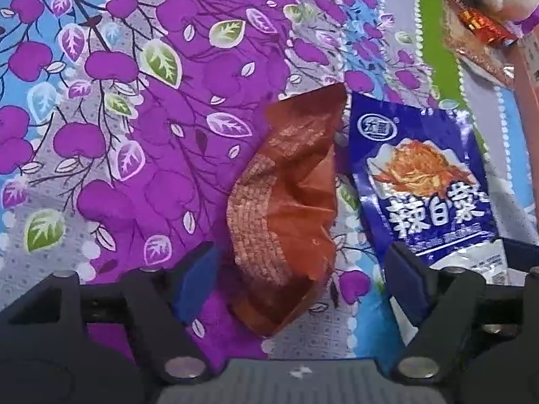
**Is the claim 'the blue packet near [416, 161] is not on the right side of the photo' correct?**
No

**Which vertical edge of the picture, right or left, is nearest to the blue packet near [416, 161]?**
Right

